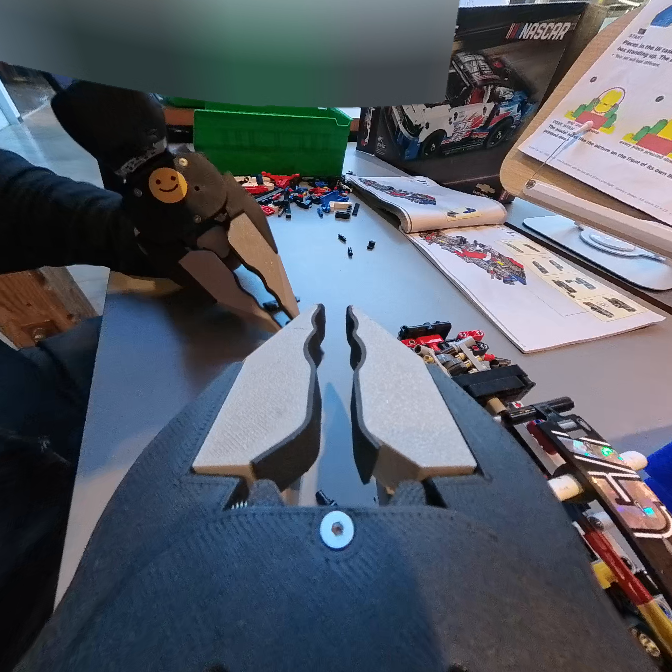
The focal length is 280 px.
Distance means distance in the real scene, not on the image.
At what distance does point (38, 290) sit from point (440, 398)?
121.3 cm

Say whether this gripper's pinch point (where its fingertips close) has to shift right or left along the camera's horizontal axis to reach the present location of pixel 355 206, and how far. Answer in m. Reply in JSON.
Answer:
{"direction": "right", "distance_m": 0.035}

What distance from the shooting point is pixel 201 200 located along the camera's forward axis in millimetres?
214

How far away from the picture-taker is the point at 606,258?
1.379ft

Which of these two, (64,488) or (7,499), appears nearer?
(7,499)

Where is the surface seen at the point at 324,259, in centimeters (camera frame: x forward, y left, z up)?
(36.2, 1.5, 9.8)

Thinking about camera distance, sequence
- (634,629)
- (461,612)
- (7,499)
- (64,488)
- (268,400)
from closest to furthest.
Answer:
(461,612)
(268,400)
(634,629)
(7,499)
(64,488)

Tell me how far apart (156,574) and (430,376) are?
78 mm

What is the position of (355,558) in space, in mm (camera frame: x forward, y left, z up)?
(46, -3, -37)

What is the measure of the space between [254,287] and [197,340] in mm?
85

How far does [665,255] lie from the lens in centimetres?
32.0

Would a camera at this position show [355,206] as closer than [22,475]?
No

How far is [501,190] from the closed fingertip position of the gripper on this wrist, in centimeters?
56.3

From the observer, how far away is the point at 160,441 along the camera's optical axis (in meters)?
0.069

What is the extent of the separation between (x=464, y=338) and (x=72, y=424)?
0.360 m

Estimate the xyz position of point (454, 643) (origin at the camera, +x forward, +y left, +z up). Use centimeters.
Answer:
(3.8, -1.6, -4.2)

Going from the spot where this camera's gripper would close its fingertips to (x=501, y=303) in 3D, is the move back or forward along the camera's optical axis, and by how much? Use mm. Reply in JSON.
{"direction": "forward", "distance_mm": 165}

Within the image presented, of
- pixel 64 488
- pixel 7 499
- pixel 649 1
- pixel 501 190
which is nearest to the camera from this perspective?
pixel 7 499

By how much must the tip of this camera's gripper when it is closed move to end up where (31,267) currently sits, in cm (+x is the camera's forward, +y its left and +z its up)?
(15.1, 32.7, 5.9)

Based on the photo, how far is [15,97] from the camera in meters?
3.896

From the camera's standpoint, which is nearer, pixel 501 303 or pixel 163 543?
pixel 163 543

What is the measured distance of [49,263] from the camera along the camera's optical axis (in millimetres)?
296

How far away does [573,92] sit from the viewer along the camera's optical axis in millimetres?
393

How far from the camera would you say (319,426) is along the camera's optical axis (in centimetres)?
8.2

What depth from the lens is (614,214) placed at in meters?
0.339

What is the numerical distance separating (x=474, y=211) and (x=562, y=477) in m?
0.437

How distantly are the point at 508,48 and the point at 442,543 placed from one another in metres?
0.703
